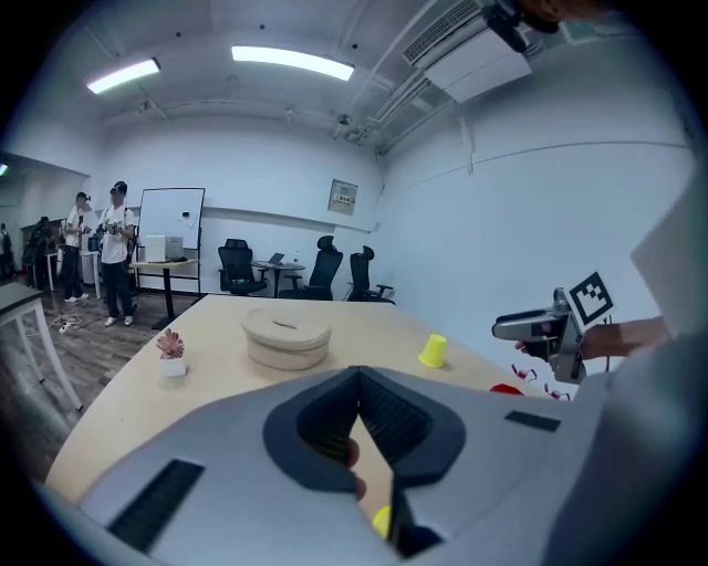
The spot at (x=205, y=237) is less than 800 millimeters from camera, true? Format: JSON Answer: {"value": false}
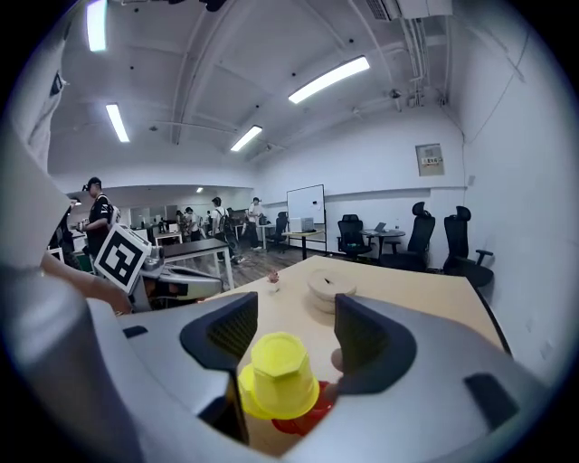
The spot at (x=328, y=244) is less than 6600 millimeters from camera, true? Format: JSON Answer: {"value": true}
